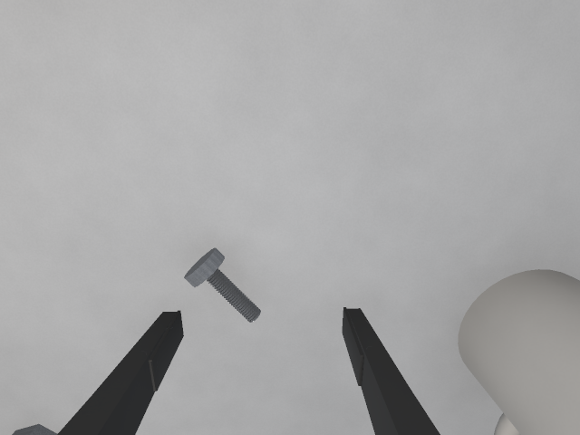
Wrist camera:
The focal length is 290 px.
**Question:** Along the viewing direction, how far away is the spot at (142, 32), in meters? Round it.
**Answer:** 0.12 m

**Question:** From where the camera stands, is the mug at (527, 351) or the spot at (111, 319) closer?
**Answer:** The mug at (527, 351)

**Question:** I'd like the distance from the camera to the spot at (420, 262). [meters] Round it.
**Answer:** 0.15 m

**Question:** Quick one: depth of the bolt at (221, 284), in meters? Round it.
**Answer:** 0.13 m

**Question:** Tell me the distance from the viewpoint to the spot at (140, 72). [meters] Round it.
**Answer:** 0.12 m

